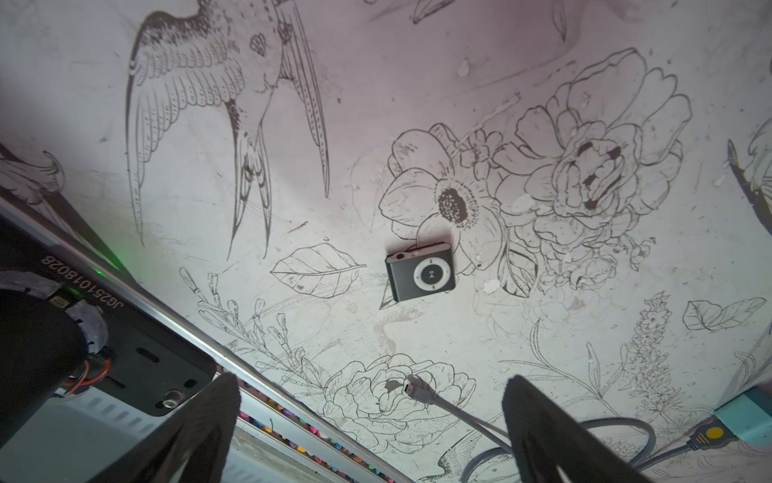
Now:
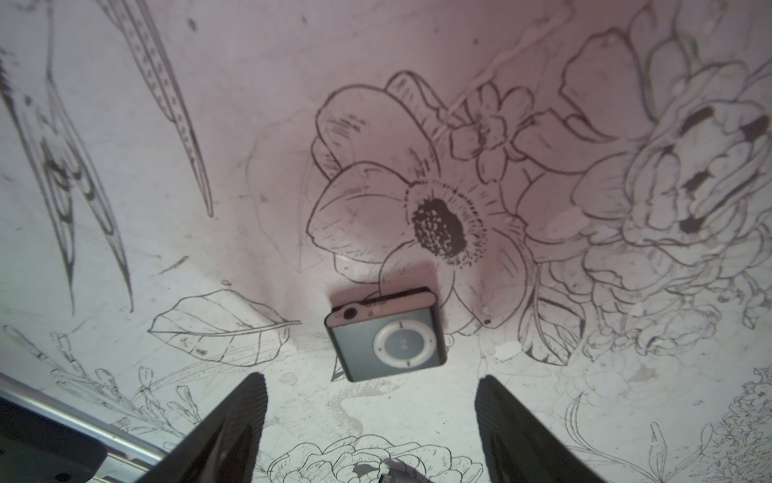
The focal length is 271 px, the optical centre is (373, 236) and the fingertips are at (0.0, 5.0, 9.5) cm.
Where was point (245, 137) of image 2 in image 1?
[354, 154]
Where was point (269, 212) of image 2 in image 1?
[359, 195]
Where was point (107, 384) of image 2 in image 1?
[232, 312]
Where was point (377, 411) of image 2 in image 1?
[407, 334]
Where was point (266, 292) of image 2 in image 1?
[349, 245]
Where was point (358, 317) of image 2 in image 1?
[405, 257]
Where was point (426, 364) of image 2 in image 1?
[443, 288]
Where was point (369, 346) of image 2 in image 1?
[411, 275]
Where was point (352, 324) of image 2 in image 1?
[402, 261]
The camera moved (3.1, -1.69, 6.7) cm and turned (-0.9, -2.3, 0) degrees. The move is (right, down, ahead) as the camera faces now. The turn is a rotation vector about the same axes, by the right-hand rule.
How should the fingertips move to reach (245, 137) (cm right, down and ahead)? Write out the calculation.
Match in image 1: (354, 154)
Lens distortion: small
With the camera's turn undone = (354, 154) rotated by (0.9, 2.3, 0) degrees = (365, 150)
Parallax in x = 365 - 245 = 120 px
Pixels from centre = 365 - 373 = -8 px
Depth = (focal length × move right - pixels from centre × move ahead) / parallax = (271 × 3.1 - (-8) × 6.7) / 120 = (840.1 - (-53.6)) / 120 = 893.7 / 120 = 7.4 cm
Right of the camera = (x - centre x) × depth / focal length = (245 - 373) × 7.4 / 271 = -3.5 cm
Down from the camera = (y - centre y) × depth / focal length = (137 - 236) × 7.4 / 271 = -2.7 cm
From the fingertips = (right, down, depth) - fingertips = (-3.5, -2.7, 7.4) - (0.0, 5.0, 9.5) = (-3.5, -7.7, -2.1) cm
Would the fingertips close on that exact spot? no
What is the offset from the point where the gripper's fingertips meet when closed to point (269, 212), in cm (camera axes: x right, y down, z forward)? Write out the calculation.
Match in image 1: (359, 195)
Lens distortion: small
With the camera's turn undone = (359, 195) rotated by (0.9, 2.3, 0) degrees = (370, 191)
Parallax in x = 370 - 269 = 101 px
Pixels from centre = 370 - 373 = -3 px
Depth = (focal length × move right - pixels from centre × move ahead) / parallax = (271 × 3.1 - (-3) × 6.7) / 101 = (840.1 - (-20.1)) / 101 = 860.2 / 101 = 8.5 cm
Right of the camera = (x - centre x) × depth / focal length = (269 - 373) × 8.5 / 271 = -3.3 cm
Down from the camera = (y - centre y) × depth / focal length = (212 - 236) × 8.5 / 271 = -0.8 cm
From the fingertips = (right, down, depth) - fingertips = (-3.3, -0.8, 8.5) - (0.0, 5.0, 9.5) = (-3.3, -5.8, -1.0) cm
Would the fingertips close on that exact spot? no
